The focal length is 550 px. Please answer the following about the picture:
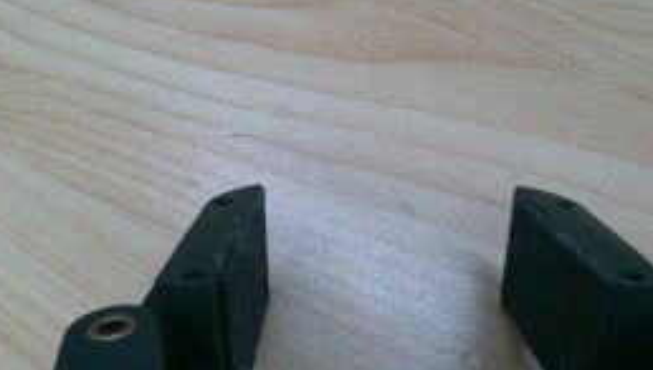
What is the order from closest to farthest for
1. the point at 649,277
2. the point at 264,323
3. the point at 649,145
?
the point at 649,277 → the point at 264,323 → the point at 649,145

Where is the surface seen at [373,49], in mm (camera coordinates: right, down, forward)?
(12, -35, 143)

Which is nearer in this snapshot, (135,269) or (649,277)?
(649,277)

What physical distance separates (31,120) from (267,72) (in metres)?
0.06

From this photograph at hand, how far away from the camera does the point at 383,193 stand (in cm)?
12.0

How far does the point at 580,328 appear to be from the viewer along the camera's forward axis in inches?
2.72

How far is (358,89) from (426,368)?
69 millimetres

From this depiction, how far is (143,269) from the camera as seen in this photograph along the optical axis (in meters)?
0.11

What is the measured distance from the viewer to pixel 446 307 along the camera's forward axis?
10.6 cm

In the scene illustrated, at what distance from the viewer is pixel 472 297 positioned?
0.11m

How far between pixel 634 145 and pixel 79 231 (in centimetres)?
12.6

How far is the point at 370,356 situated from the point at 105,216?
6.4 centimetres

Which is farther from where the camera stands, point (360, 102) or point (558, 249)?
point (360, 102)

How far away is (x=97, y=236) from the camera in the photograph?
11.5 centimetres

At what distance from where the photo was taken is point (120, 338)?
2.36 inches

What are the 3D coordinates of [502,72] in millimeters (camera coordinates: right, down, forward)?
(45, -28, 138)

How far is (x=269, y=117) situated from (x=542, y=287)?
7.6 centimetres

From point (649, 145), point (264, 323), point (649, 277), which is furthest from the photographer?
point (649, 145)

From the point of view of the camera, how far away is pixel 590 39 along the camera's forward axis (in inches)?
5.68

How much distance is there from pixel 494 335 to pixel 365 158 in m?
0.05

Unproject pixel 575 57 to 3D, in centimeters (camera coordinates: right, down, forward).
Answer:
(6.4, -3.3, 14.1)

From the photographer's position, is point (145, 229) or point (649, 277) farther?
point (145, 229)

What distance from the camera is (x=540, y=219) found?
0.265 ft
